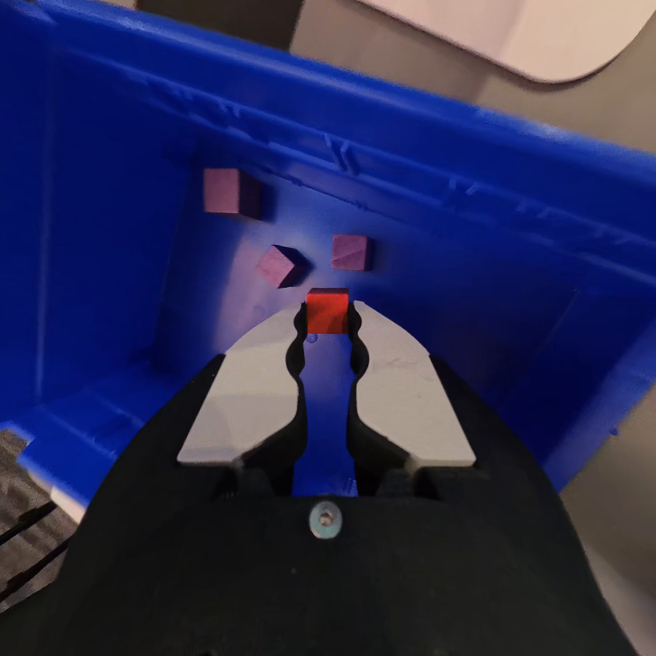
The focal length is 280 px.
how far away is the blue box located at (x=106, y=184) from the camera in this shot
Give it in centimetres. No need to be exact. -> The camera is 16 cm from the blue box located at (x=106, y=184).
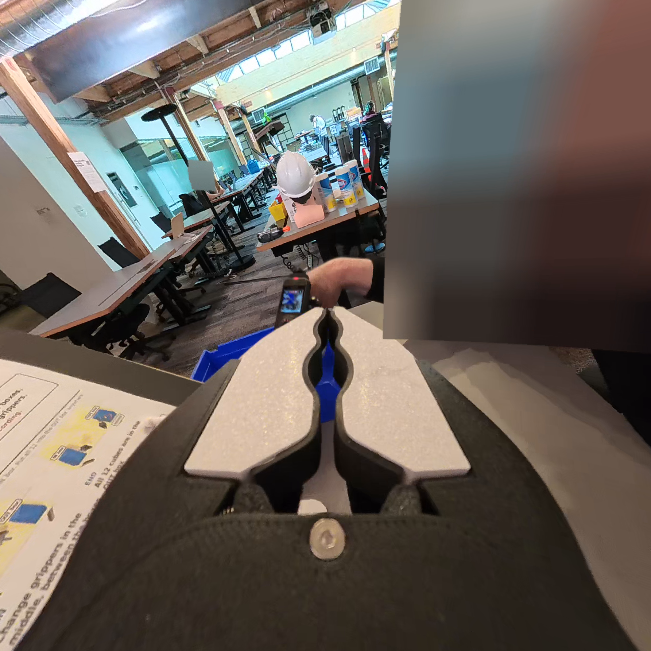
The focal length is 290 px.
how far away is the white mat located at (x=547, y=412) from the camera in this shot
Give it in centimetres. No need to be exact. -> The camera is 39 cm from the white mat located at (x=547, y=412).
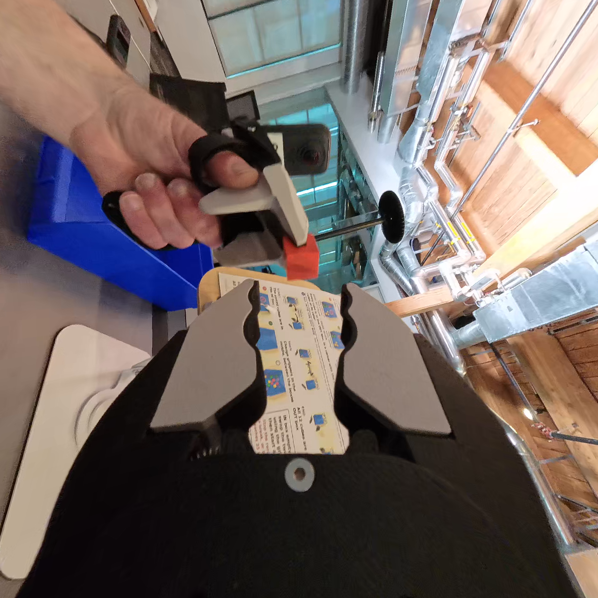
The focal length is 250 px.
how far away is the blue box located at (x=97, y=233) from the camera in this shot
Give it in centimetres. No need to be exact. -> The camera is 28 cm from the blue box located at (x=97, y=233).
